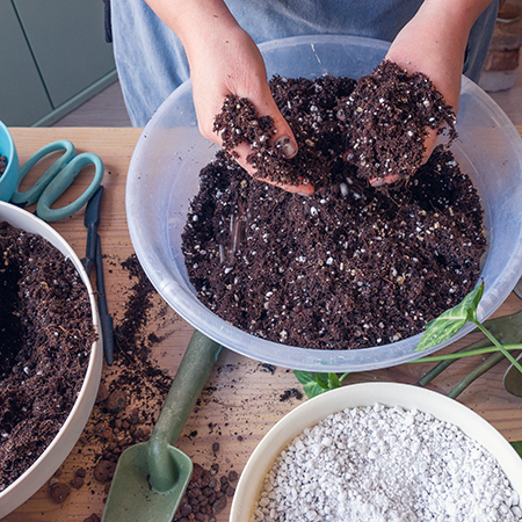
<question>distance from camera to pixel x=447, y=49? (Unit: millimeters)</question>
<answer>Approximately 609 millimeters</answer>
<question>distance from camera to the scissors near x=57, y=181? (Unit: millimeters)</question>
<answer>Approximately 764 millimeters</answer>
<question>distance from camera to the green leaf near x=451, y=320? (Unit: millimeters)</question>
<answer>Approximately 569 millimeters</answer>
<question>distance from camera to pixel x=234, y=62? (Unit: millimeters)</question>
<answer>Approximately 585 millimeters</answer>
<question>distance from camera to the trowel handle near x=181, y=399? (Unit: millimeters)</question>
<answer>Approximately 630 millimeters</answer>
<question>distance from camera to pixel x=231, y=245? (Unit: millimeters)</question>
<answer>Approximately 689 millimeters</answer>
